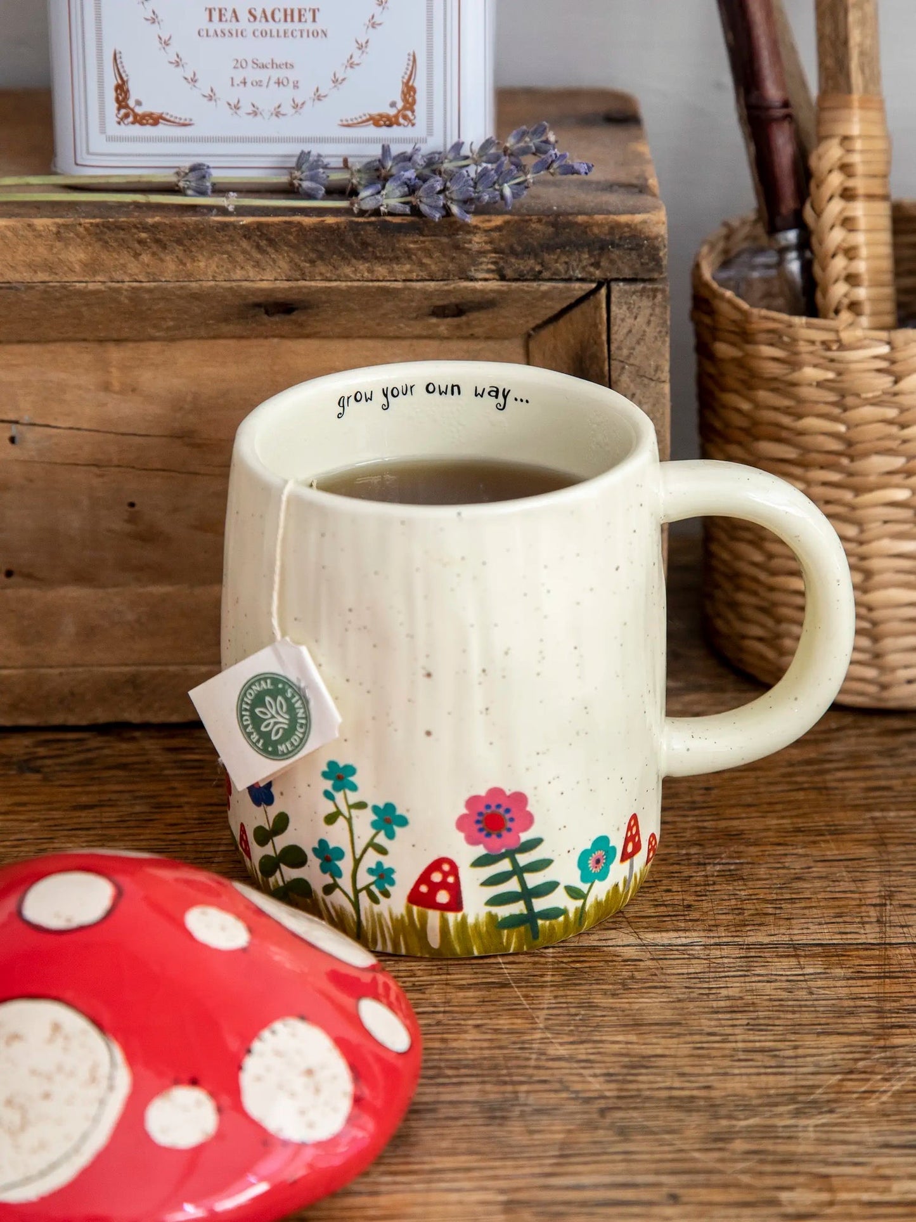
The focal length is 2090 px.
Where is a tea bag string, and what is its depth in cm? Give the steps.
Pixel: (279, 561)
Opposite edges: (274, 639), (288, 479)
Apparent span = √((288 − 274)² + (639 − 479)²) = 161 px
Actual span ≈ 3.2 cm
Depth = focal length × actual span ÷ apparent span = 2090 × 3.2 ÷ 161 = 41.5 cm
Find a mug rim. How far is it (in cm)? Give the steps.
Pixel: (441, 510)
Opposite edges: (236, 444), (653, 440)
Apparent span = √((653 − 236)² + (444 − 440)²) = 417 px
Actual span ≈ 8.5 cm
Depth = focal length × actual span ÷ apparent span = 2090 × 8.5 ÷ 417 = 42.6 cm
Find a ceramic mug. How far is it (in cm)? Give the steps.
Pixel: (491, 655)
Opposite edges: (447, 954), (525, 367)
Apparent span = √((525 − 447)² + (954 − 367)²) = 592 px
Actual span ≈ 12.0 cm
Depth = focal length × actual span ÷ apparent span = 2090 × 12.0 ÷ 592 = 42.4 cm
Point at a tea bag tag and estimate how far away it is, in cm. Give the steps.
Pixel: (266, 711)
Opposite edges: (219, 752), (316, 669)
Apparent span = √((316 − 219)² + (752 − 669)²) = 128 px
Actual span ≈ 2.6 cm
Depth = focal length × actual span ÷ apparent span = 2090 × 2.6 ÷ 128 = 42.5 cm
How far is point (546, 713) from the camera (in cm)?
41.8
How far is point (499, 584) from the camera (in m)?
0.406
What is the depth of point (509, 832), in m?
0.424
